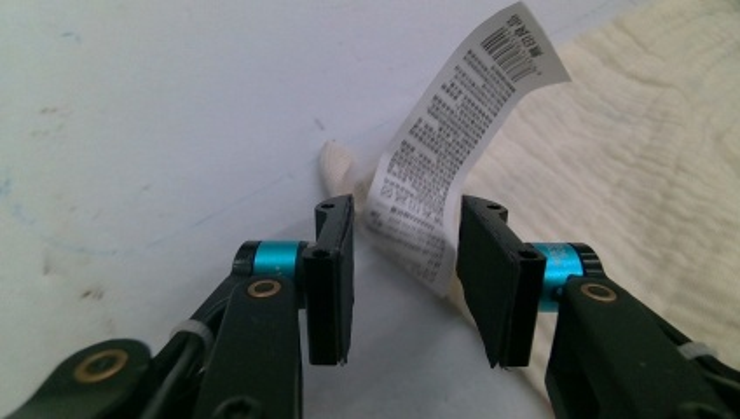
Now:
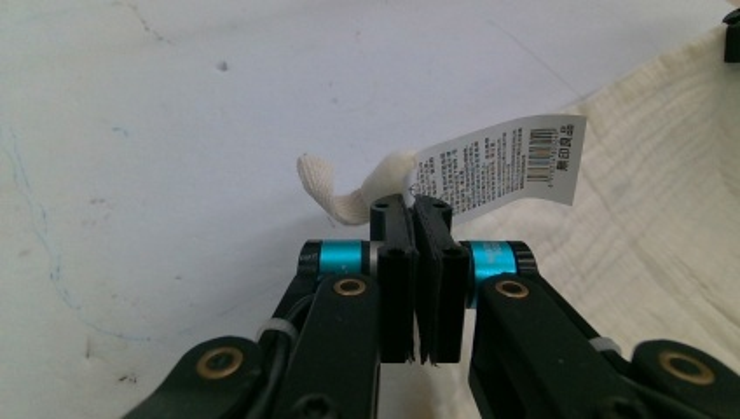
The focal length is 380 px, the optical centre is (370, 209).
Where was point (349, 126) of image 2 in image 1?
[337, 22]
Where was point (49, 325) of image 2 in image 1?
out of view
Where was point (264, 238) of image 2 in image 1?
[242, 142]
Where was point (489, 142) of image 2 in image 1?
moved
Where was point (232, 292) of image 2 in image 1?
[208, 200]
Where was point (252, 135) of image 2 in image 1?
[224, 35]
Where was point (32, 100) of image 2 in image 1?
out of view
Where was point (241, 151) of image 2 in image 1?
[213, 52]
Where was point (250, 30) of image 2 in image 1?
out of view
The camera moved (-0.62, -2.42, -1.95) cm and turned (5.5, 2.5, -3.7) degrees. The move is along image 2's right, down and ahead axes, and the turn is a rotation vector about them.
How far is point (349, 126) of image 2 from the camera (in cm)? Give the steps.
Same point in image 1: (337, 22)
Lens distortion: small
Without the rotation = (337, 22) rotated by (-5.5, -2.5, 3.7) degrees = (332, 63)
Parallax in y = 63 − 126 = -63 px
Pixels from centre = 63 − 209 = -146 px
Depth = (focal length × move down − pixels from centre × move ahead) / parallax = (380 × (-2.42) − (-146) × (-1.95)) / (-63) = (-919.6 − 284.7) / (-63) = -1204.3 / (-63) = 19.1 cm
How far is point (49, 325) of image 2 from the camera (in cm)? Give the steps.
Same point in image 1: out of view, so can't triangulate
Depth ≈ 11.6 cm
